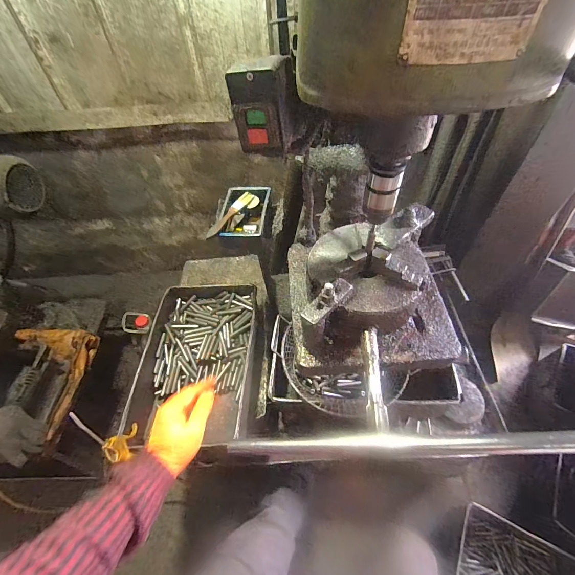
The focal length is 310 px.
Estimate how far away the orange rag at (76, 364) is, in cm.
100.6
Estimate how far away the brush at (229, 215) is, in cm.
65.8
